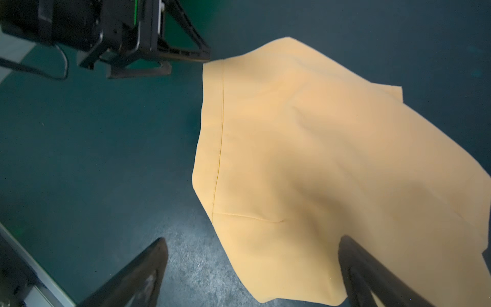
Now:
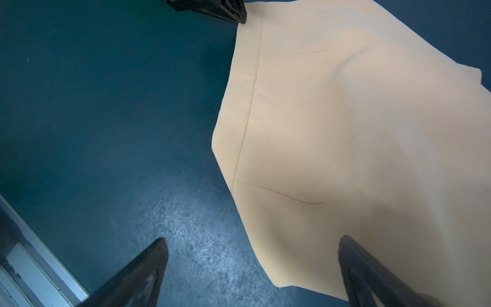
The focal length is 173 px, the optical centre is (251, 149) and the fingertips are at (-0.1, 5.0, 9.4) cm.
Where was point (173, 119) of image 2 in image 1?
[161, 164]
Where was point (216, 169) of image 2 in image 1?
[199, 203]
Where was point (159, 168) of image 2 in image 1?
[153, 206]
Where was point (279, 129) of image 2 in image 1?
[245, 163]
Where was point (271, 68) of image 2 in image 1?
[234, 114]
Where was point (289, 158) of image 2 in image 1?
[257, 185]
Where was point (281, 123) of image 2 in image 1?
[247, 158]
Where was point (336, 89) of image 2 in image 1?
[287, 120]
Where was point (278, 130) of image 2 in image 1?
[244, 164]
